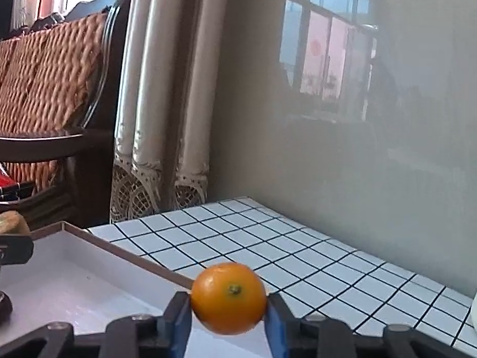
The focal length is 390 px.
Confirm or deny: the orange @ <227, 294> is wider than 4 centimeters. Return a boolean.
false

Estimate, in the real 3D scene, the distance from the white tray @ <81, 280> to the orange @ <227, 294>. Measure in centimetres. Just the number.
28.2

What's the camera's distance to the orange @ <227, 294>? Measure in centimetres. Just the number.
13.4

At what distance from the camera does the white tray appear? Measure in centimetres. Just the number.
36.9

